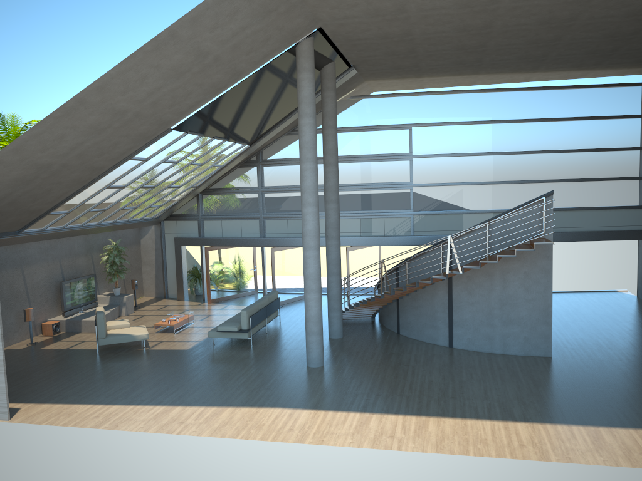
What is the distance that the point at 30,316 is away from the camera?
14.5 m

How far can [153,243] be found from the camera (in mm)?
20554

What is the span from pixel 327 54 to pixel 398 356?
714cm

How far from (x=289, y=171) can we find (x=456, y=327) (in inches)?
315

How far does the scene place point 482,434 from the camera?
27.9 feet

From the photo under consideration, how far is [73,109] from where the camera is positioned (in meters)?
9.05

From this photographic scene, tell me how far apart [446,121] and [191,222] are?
9.37m

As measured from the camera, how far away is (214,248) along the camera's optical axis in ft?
63.2

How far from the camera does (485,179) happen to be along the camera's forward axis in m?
17.3

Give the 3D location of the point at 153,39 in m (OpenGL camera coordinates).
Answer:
(-2.50, 3.02, -8.33)

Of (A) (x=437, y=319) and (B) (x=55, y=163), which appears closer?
(B) (x=55, y=163)

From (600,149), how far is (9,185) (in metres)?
15.9

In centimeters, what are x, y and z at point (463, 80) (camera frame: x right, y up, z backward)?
(450, 507, -1761)

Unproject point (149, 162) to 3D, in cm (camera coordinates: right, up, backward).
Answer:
(-416, 189, -1347)

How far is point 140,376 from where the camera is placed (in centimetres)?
1172

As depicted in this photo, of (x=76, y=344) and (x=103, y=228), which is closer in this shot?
(x=76, y=344)

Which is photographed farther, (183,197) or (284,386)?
(183,197)

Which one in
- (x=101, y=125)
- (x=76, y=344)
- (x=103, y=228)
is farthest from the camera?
(x=103, y=228)

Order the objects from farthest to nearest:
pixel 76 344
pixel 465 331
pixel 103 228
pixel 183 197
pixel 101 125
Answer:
pixel 183 197 → pixel 103 228 → pixel 76 344 → pixel 465 331 → pixel 101 125

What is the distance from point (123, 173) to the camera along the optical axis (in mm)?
13212

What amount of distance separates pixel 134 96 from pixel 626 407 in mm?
9976

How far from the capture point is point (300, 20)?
10.5 meters

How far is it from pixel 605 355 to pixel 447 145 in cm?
782
